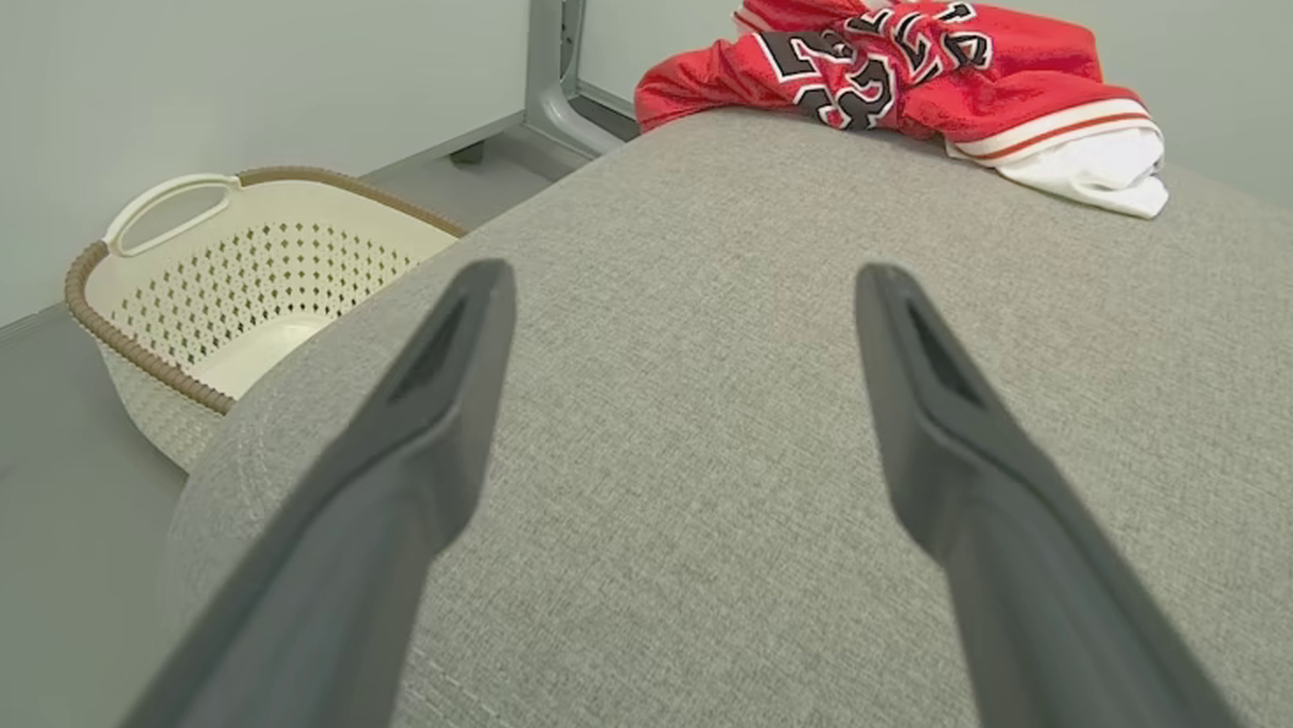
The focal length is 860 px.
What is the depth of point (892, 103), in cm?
45.6
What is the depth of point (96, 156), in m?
0.623
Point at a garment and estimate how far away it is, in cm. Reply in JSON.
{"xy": [906, 67], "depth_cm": 46.0}
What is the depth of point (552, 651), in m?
0.231
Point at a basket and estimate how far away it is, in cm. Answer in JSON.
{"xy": [252, 282], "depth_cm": 73.7}
